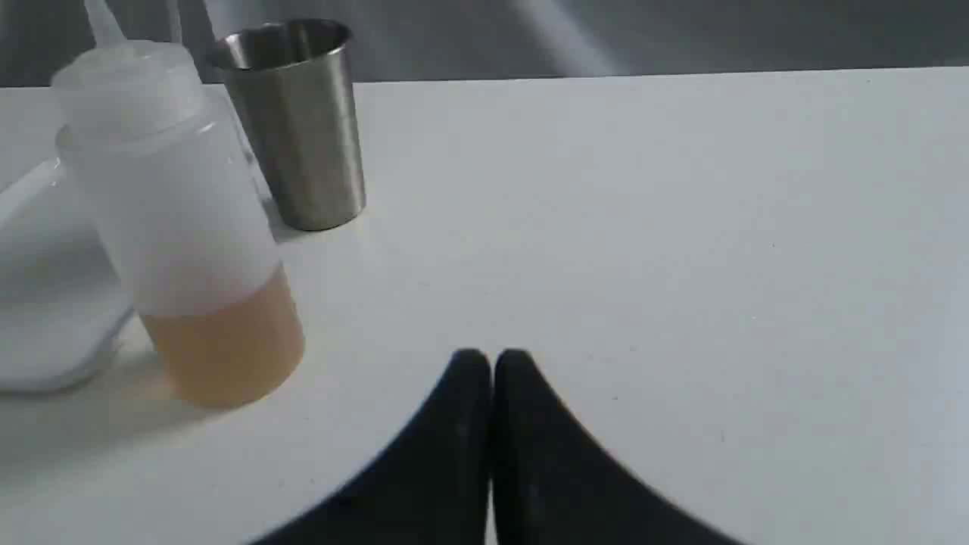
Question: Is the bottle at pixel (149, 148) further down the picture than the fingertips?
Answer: No.

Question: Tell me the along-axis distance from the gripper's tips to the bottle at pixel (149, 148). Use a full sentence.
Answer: For the fingertips to be even with the bottle, the arm must advance 16.7 cm.

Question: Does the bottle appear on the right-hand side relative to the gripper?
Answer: no

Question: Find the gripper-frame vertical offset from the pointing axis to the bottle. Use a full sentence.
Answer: The up/down move of the end effector in its own frame that lines it up with the bottle is 0.9 cm up.

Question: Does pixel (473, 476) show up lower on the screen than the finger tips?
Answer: Yes.

